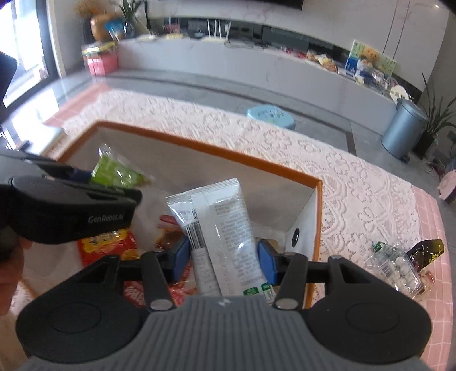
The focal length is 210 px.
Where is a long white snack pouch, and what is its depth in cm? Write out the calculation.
Location: (219, 204)
Opposite edges: (208, 252), (254, 238)
Span in pixels = sqrt((254 - 208)^2 + (252 - 238)^2) = 48 px
True span ≈ 3.0 cm
Distance from the camera = focal length * true span / span in pixels = 210 * 3.0 / 48 = 13.1 cm
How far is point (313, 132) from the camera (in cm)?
118.2
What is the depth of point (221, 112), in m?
0.469
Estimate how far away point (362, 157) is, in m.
1.094
